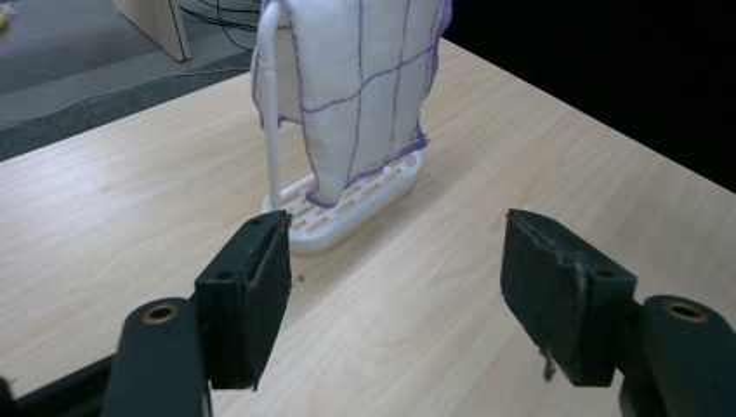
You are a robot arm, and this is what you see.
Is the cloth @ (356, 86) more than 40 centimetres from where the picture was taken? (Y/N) N
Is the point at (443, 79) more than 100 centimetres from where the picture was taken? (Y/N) N
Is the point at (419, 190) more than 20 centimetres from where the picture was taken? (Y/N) Y
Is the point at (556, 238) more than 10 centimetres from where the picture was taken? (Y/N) N
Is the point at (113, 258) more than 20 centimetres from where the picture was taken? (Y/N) Y
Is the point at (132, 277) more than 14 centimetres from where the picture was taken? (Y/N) Y
